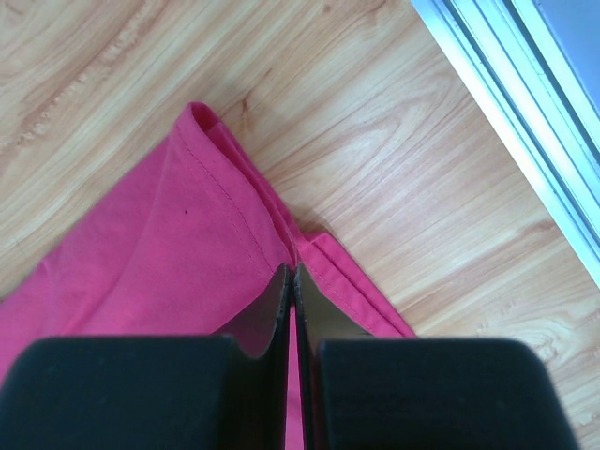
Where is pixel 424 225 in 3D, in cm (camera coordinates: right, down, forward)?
(8.1, 0.1, 22.7)

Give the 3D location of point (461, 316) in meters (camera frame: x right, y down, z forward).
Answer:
(0.115, 0.064, 0.249)

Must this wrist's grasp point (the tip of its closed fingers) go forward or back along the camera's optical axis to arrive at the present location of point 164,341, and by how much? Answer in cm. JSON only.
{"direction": "back", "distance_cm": 11.5}

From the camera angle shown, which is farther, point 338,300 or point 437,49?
point 338,300

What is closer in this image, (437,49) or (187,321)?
(437,49)

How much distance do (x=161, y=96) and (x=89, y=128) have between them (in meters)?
0.050

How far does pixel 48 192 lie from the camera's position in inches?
9.09

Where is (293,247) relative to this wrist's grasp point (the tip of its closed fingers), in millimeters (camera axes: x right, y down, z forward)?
(0, -5, 78)

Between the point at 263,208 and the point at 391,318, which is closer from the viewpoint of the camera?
the point at 263,208

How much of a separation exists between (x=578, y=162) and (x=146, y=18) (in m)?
0.257

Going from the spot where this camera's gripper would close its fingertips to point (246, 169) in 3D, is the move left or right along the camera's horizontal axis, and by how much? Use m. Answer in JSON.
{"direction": "left", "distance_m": 0.028}

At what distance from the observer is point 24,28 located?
19.8 centimetres

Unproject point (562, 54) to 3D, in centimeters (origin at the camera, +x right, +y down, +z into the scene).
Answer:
(14.0, -8.8, 18.8)

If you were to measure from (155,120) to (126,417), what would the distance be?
8.23 inches

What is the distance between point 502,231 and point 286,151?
0.471 feet

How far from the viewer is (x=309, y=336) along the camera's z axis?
0.252 feet

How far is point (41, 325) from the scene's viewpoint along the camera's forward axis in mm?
263

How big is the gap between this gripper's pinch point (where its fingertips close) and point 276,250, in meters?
0.073

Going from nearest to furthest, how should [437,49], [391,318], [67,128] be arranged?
[437,49] < [67,128] < [391,318]

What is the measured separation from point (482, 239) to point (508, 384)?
0.221 metres

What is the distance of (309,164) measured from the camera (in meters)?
0.217

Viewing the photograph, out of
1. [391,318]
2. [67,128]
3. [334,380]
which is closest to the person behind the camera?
[334,380]

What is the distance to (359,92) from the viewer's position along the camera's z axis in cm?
20.2

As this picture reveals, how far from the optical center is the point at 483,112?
7.97 inches

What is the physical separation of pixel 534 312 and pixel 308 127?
0.648 feet

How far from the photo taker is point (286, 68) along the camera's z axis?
0.199 metres

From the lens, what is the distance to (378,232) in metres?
0.230
